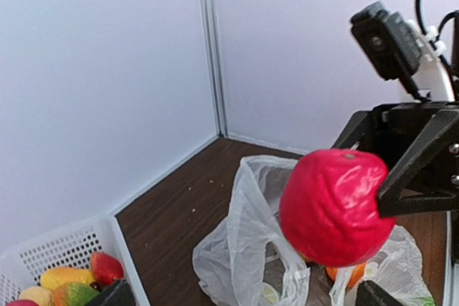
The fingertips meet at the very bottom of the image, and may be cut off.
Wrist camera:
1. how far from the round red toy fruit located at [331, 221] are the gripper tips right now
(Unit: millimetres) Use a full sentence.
The distance from the fingertips to the round red toy fruit located at [331, 221] is 65 millimetres.
